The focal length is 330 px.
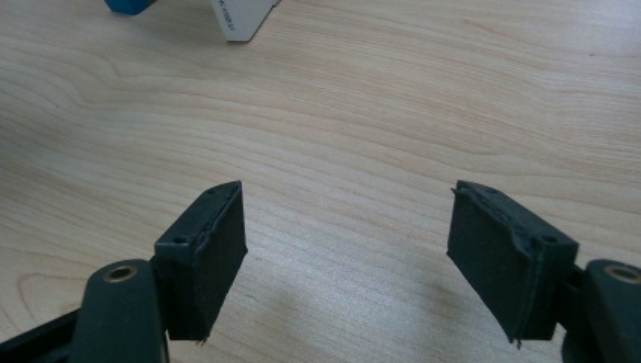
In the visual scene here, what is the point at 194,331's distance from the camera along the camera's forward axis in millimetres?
71

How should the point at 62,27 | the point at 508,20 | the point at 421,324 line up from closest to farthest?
the point at 421,324, the point at 508,20, the point at 62,27

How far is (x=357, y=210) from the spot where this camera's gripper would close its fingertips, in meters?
0.026

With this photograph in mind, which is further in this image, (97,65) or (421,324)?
(97,65)

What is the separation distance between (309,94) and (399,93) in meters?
0.048

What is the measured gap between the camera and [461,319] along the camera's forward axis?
0.110 metres

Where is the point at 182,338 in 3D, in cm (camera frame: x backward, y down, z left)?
(-7.1, 3.4, 3.0)

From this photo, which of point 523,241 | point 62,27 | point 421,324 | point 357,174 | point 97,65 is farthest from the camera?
point 62,27

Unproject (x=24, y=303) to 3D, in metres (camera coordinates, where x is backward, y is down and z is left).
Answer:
(-0.130, 0.049, 0.117)

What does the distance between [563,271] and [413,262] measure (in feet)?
0.207

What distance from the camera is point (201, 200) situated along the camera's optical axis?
8.6 cm

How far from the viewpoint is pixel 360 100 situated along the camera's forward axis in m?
0.169

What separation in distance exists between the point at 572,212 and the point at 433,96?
79mm

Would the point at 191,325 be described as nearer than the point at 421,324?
Yes

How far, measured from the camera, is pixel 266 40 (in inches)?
8.14

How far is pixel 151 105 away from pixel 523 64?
0.668 ft

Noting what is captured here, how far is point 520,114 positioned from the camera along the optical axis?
0.503ft

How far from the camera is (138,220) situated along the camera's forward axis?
5.72 inches

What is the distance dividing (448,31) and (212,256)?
0.612 feet

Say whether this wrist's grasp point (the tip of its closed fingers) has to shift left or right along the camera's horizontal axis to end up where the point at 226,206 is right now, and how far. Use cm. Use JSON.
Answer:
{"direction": "left", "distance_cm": 3.3}

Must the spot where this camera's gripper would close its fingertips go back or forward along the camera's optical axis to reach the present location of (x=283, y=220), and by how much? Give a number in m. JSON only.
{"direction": "forward", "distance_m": 0.026}

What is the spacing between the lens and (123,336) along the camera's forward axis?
0.050 m

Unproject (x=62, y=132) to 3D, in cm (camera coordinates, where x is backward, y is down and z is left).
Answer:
(-18.2, -2.7, 14.4)

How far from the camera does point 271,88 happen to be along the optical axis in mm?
182

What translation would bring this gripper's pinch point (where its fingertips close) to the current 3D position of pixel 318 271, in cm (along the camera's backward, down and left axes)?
(-1.2, 2.8, 0.9)

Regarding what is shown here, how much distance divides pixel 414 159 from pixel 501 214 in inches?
2.97

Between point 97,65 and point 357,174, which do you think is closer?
point 357,174
